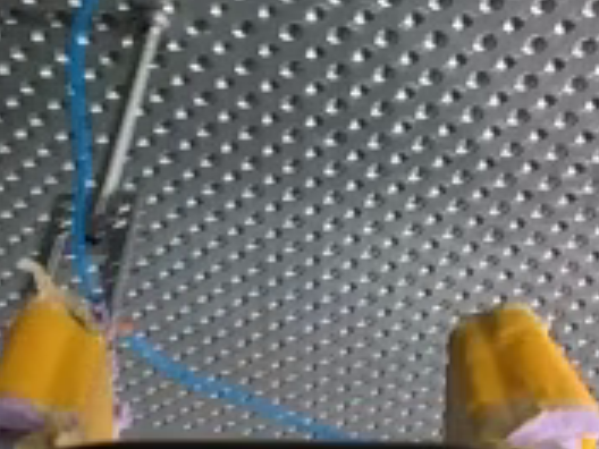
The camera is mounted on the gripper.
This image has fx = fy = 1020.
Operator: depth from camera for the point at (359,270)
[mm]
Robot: 544 mm
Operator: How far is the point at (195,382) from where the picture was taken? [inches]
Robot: 25.2 in
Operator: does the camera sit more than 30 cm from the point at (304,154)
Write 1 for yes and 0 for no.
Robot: 1
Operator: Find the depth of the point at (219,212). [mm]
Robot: 522 mm
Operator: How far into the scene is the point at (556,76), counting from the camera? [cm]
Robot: 43.4 cm
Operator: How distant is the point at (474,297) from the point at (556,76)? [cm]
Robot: 15.6 cm
